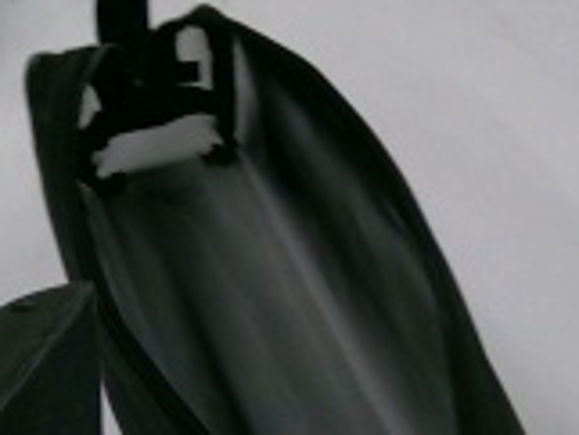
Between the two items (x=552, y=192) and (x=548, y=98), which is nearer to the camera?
(x=552, y=192)

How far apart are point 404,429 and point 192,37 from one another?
0.134 meters

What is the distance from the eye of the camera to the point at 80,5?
1.169 ft

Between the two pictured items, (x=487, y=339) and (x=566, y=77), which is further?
(x=566, y=77)

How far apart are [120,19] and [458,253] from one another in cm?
13.0

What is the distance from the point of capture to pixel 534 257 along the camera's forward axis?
0.257 meters

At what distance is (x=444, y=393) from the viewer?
0.222 metres

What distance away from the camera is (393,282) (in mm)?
245

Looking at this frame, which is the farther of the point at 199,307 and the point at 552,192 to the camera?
the point at 552,192

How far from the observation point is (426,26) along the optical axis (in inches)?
13.41

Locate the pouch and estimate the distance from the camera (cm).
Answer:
(300,382), 22.6 cm

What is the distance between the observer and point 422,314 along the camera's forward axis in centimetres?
23.9

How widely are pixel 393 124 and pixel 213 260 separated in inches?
3.65

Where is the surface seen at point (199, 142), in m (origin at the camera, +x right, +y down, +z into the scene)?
(-0.032, -0.027, 0.283)

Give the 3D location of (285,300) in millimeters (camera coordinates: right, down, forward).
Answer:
(-1, 26, 245)

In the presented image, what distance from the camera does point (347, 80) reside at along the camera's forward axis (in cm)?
31.9

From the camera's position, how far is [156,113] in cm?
26.5

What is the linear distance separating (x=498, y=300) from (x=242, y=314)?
80mm
